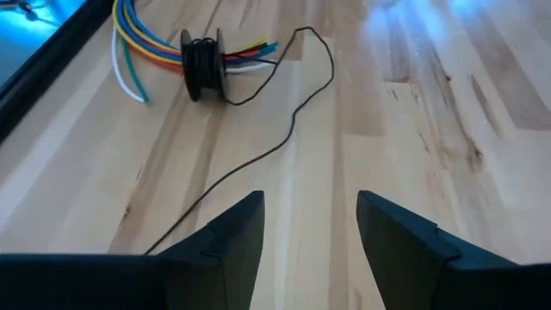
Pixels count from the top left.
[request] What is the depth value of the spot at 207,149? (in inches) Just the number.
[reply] 10.1
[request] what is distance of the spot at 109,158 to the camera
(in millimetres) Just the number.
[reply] 248
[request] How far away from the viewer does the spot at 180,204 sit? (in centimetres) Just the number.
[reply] 22.5
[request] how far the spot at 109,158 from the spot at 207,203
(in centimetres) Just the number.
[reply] 10.3
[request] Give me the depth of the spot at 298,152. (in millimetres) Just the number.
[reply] 255
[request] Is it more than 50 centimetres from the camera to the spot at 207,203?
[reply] no
